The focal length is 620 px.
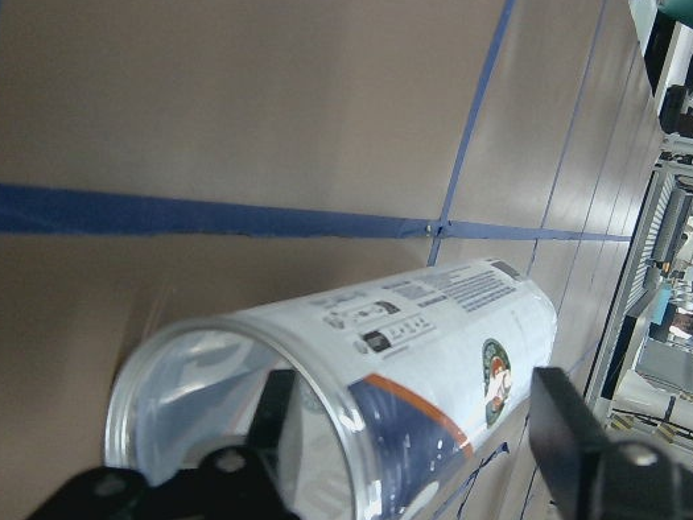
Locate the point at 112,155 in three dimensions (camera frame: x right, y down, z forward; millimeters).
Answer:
(-53, -24, 143)

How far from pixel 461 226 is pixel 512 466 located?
0.531 m

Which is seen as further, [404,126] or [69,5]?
[404,126]

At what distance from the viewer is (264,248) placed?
202mm

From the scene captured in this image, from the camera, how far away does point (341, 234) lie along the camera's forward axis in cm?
24.2

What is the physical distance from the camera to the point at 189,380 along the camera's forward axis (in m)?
0.185

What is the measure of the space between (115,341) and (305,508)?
68 mm

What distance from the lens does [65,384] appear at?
0.499 feet

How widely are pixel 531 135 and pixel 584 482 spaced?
1.134 ft

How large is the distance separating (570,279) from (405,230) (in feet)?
1.705

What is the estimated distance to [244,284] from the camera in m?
0.200

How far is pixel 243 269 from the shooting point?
197 mm

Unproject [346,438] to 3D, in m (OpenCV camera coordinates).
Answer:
(0.000, 0.039, 0.135)

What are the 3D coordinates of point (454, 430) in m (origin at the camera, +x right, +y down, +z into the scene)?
(0.030, 0.048, 0.173)

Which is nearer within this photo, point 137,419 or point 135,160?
point 135,160

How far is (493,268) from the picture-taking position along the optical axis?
0.863ft

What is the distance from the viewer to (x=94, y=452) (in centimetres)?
16.7

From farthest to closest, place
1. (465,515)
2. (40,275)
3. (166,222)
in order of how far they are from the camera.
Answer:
(465,515) > (166,222) > (40,275)

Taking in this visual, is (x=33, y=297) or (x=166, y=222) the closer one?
(x=33, y=297)

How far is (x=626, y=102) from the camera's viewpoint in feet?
2.386

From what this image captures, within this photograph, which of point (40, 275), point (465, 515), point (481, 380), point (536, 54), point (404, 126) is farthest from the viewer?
point (465, 515)

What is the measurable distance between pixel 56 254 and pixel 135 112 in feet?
0.120

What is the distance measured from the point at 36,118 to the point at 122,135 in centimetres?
2.1
